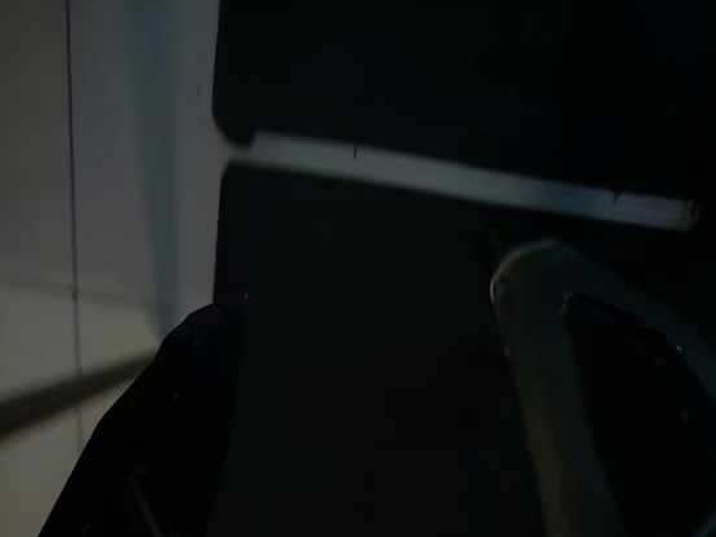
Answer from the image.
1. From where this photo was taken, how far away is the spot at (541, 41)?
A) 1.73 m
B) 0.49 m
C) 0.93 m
B)
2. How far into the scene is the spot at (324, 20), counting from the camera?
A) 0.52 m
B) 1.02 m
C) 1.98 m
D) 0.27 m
A)
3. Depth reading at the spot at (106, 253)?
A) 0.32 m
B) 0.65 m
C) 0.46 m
B)
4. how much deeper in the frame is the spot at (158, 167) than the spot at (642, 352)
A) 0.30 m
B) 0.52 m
B)
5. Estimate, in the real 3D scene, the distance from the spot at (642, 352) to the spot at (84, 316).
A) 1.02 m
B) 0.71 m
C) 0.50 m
B)
